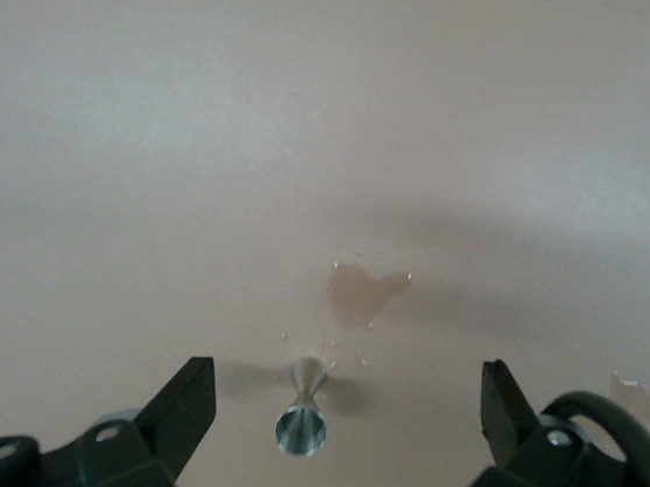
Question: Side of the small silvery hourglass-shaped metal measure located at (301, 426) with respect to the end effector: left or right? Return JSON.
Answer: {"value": "left"}

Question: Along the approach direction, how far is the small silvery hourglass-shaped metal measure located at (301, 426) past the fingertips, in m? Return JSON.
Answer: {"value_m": 0.248}

